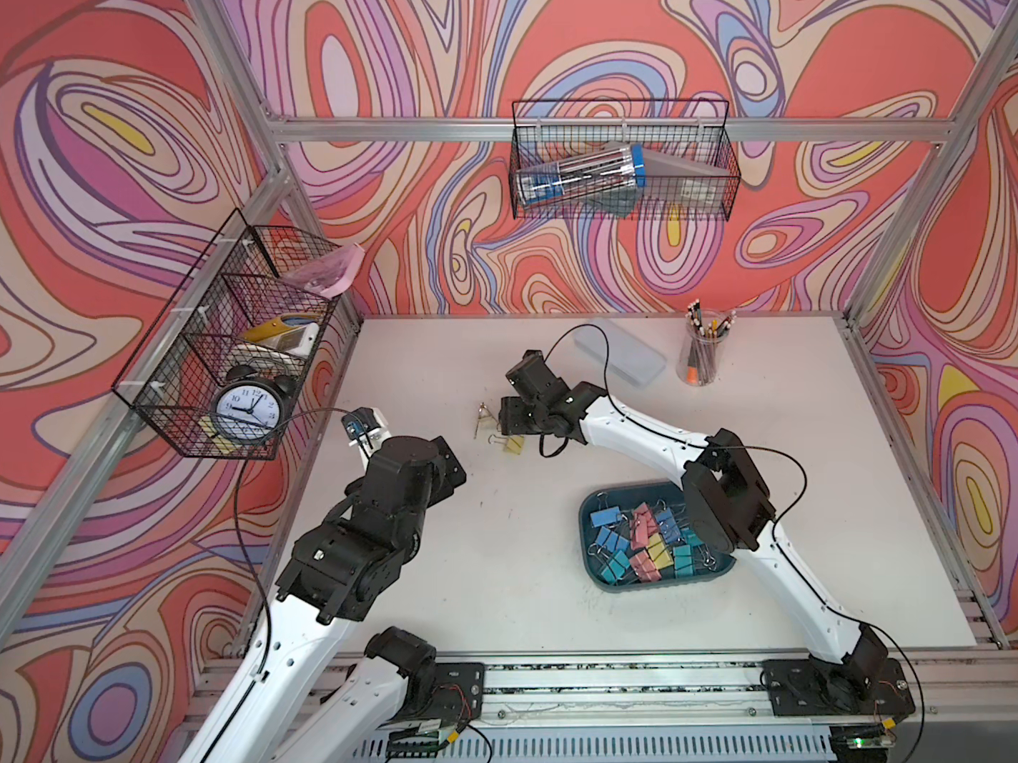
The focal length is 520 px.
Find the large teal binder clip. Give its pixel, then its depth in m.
(681, 556), 0.857 m
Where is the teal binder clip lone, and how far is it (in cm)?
(615, 569), 84.1 cm
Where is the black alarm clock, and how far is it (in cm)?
(248, 408), 68.8 cm
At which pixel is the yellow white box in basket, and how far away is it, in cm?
(295, 332), 75.9 cm
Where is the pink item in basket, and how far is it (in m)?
(329, 272), 0.789 m
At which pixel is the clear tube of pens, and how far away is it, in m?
(624, 165), 0.798 m
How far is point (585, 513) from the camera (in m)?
0.866
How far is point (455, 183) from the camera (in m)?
1.015
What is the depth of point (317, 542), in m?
0.474
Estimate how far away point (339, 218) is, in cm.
106.0
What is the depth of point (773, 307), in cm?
126.6
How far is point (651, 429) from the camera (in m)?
0.672
